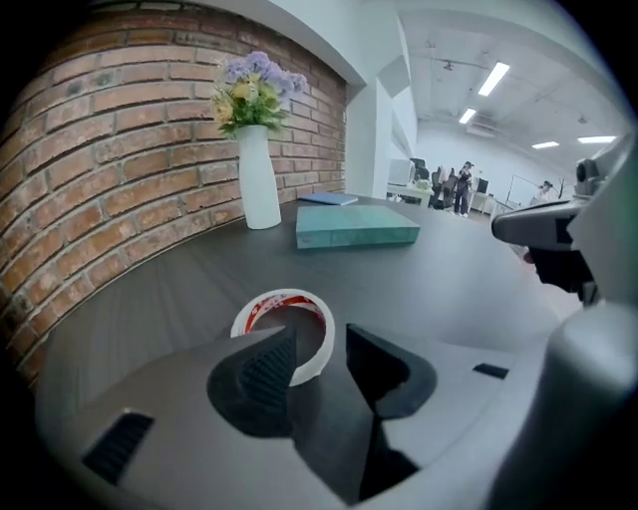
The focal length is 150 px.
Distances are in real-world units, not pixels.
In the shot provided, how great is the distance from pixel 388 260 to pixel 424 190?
1.414m

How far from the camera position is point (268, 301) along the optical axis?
0.148 m

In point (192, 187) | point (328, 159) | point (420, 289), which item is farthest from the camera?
point (328, 159)

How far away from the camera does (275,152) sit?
0.467 meters

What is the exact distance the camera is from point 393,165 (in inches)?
48.21

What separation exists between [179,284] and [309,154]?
673 millimetres

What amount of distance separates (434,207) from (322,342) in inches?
138.47

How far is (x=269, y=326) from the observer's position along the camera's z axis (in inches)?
5.55

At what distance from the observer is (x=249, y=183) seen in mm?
307

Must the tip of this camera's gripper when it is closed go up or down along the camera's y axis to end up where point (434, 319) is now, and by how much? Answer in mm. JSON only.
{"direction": "down", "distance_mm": 20}

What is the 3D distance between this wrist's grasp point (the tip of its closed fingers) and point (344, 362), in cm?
4.1

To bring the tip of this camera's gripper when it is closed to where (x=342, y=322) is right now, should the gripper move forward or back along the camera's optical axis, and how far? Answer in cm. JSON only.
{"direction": "forward", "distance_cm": 3.6}

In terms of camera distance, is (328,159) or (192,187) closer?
(192,187)

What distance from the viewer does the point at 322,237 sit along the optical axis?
268 mm

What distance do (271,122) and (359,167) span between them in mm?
745

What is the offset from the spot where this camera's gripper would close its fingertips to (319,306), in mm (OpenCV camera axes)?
(-7, -5, 24)

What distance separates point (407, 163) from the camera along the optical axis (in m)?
1.150

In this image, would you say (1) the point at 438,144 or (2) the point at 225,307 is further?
(1) the point at 438,144

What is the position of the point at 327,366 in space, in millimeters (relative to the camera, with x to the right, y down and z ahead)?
(7, 94, 109)

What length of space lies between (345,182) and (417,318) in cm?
97.1

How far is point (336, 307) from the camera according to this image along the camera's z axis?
0.163 meters

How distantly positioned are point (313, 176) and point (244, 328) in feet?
2.327

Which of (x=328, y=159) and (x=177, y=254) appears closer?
(x=177, y=254)

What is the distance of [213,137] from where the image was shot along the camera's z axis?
289 millimetres

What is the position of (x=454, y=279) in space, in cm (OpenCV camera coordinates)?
(21.3, 4.0, 18.9)

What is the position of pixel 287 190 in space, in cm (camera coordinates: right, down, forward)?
(-12.6, -25.7, 57.3)

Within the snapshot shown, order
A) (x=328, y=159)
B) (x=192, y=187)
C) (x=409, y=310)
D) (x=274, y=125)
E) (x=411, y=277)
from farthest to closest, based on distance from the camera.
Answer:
1. (x=328, y=159)
2. (x=192, y=187)
3. (x=274, y=125)
4. (x=411, y=277)
5. (x=409, y=310)
